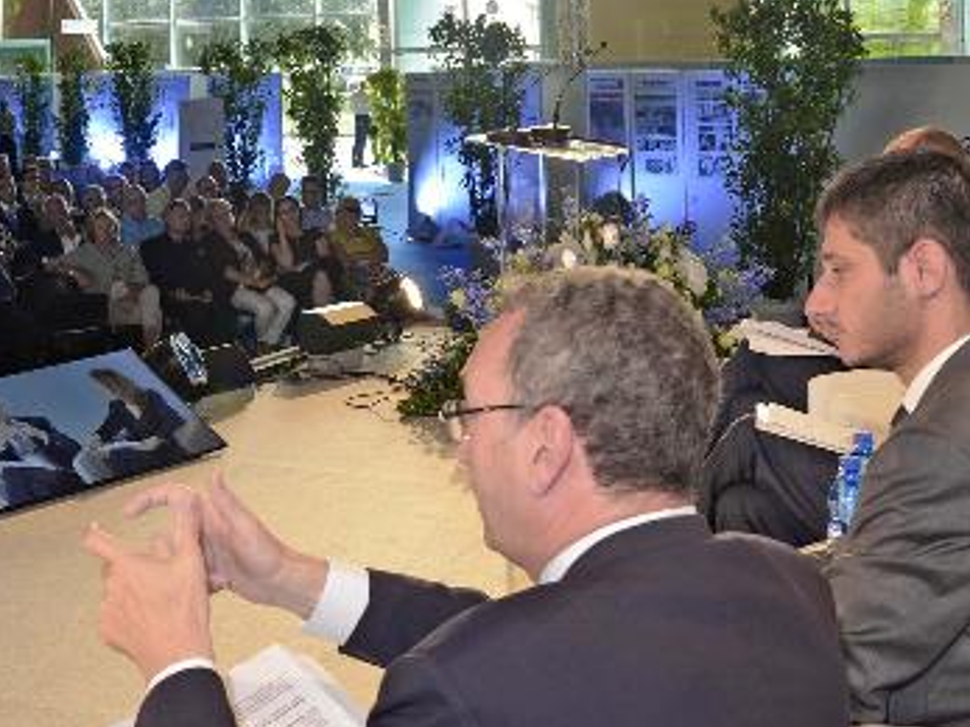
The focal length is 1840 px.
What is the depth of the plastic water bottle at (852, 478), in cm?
308.6
